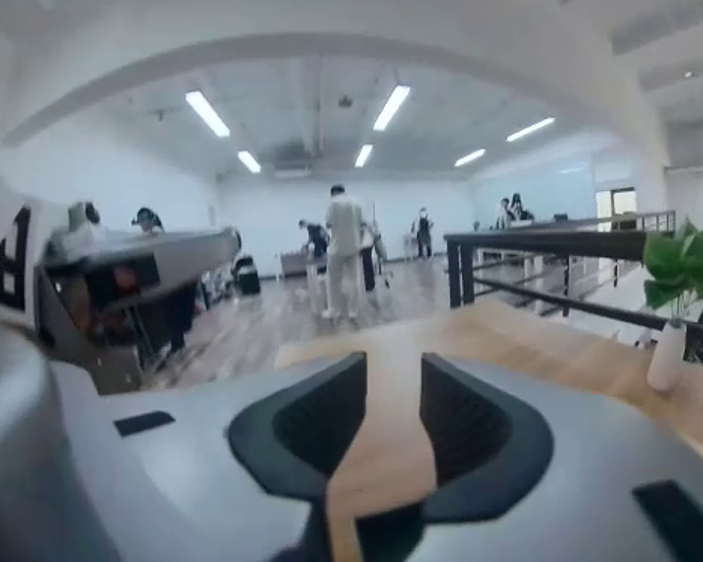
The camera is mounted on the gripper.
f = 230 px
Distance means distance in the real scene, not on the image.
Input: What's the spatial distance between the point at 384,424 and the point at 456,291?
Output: 1.06 m
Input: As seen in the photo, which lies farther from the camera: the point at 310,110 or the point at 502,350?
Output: the point at 310,110
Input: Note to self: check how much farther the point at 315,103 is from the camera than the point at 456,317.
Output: 2.57 m
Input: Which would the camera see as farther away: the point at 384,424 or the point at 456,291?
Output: the point at 456,291
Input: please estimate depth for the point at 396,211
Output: 5.77 m
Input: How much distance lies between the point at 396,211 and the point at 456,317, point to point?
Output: 5.46 m
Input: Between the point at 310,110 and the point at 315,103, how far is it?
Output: 0.25 m
